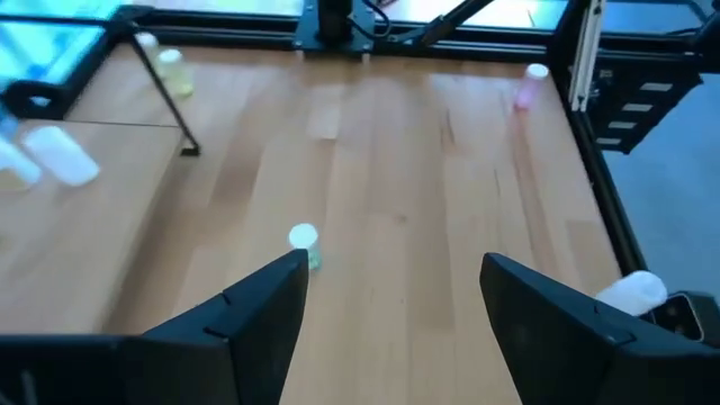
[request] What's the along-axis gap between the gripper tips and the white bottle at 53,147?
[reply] 24.6 cm
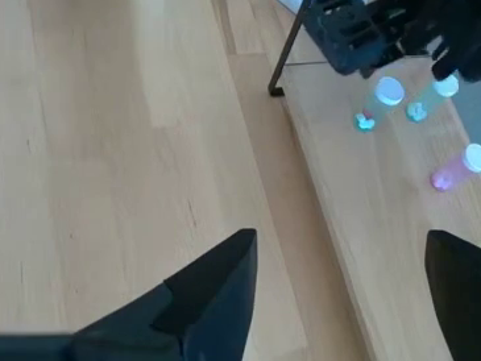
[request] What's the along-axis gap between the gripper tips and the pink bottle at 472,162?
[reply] 27.1 cm
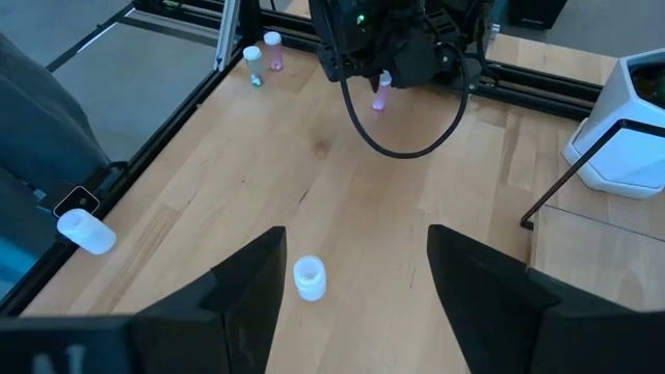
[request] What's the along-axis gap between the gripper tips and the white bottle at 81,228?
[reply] 23.6 cm
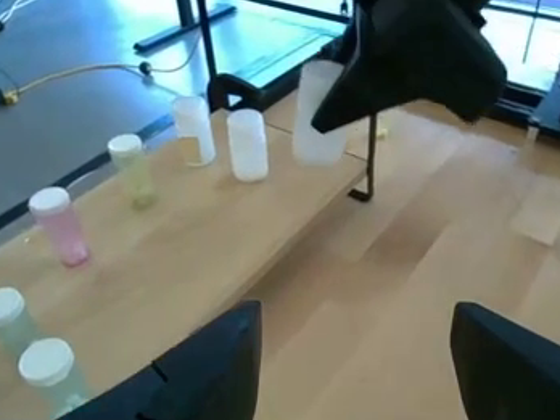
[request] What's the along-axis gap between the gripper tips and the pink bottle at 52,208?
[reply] 26.6 cm
